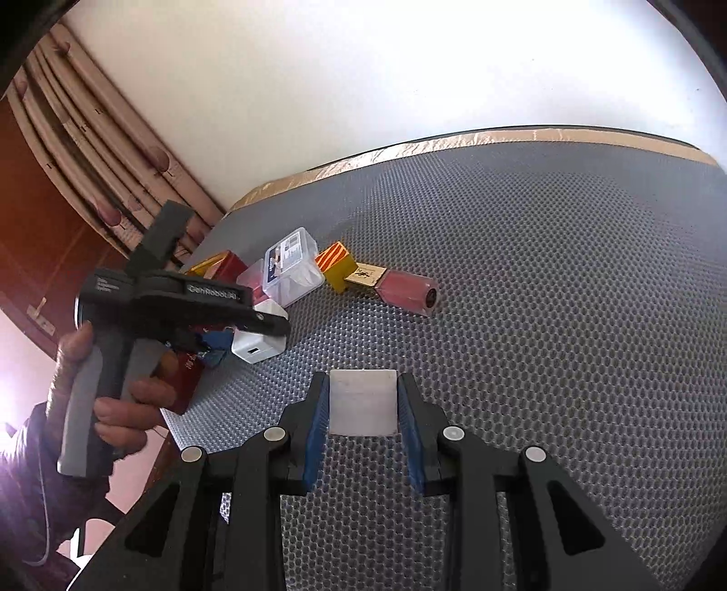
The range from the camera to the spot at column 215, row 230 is 73.7 centimetres.
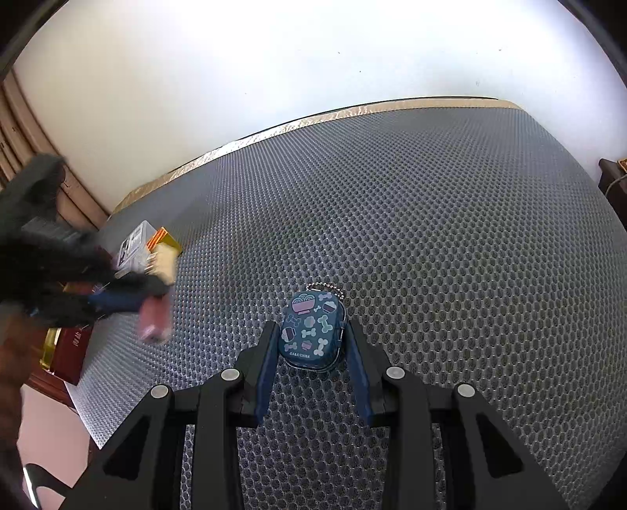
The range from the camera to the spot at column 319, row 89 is 45.2 centimetres.
